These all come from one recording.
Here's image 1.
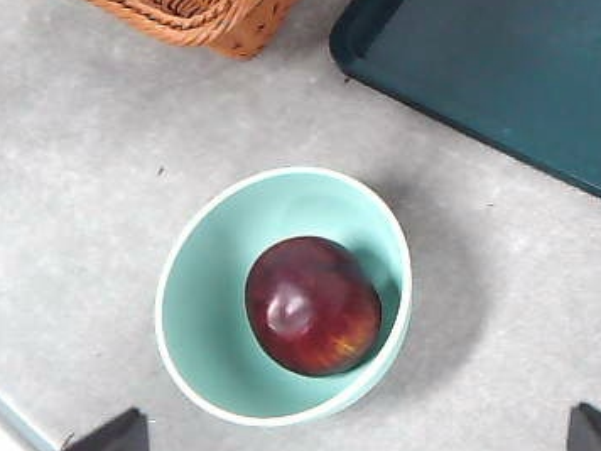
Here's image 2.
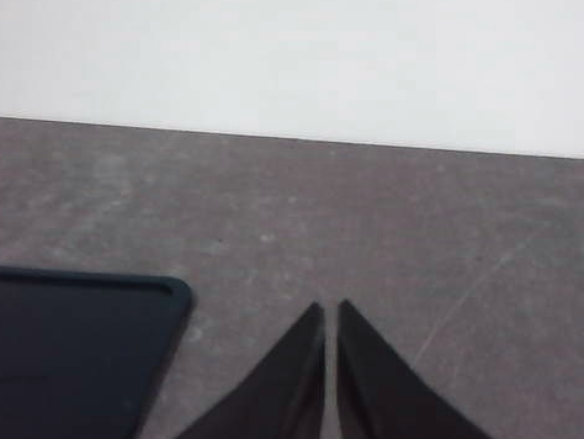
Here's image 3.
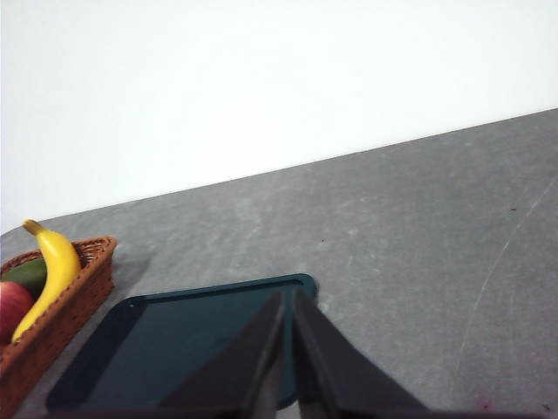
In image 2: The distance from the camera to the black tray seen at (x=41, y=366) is 0.339 m.
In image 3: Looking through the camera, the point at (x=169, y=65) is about 0.708 m away.
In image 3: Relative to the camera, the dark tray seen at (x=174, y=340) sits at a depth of 0.419 m.
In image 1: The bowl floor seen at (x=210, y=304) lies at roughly 0.375 m from the camera.
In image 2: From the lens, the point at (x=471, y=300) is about 0.418 m away.
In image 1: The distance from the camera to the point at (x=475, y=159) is 0.389 m.
